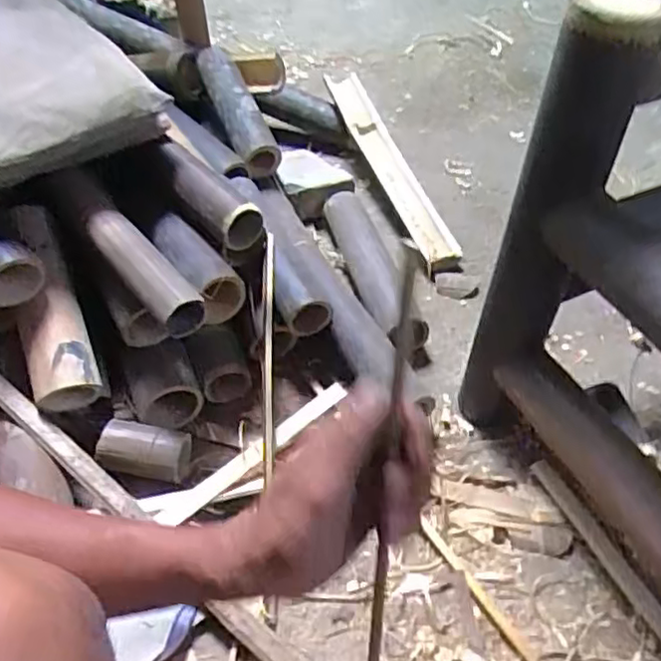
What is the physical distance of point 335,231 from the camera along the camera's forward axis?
108.9cm

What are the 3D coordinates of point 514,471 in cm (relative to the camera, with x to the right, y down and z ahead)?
(21.5, 16.5, 78.5)

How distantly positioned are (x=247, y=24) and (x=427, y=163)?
1.760ft

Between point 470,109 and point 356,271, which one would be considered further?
point 470,109

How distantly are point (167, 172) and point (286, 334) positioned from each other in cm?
24.1

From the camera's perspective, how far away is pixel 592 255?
619 millimetres

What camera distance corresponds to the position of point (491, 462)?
0.804 m

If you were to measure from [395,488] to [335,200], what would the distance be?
0.743 m

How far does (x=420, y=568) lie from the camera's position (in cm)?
70.9

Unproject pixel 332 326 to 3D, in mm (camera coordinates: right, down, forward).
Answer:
(3, -6, 842)

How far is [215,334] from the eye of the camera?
0.823m

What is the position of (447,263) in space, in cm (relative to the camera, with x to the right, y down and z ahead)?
(17.9, -10.3, 102.8)

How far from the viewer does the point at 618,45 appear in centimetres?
49.9

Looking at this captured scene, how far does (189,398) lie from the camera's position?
784 mm

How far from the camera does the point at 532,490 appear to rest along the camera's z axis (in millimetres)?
763

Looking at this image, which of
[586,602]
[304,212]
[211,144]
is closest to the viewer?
[586,602]

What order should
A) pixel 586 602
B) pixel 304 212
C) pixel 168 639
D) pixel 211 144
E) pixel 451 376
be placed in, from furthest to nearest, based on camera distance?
pixel 304 212, pixel 211 144, pixel 451 376, pixel 586 602, pixel 168 639

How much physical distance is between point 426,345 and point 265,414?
25.5 cm

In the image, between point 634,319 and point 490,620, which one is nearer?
point 634,319

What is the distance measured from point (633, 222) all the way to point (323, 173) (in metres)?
0.610

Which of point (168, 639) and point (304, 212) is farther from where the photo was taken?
point (304, 212)

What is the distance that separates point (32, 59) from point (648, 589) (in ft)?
2.854

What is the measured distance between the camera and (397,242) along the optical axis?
1.073 metres
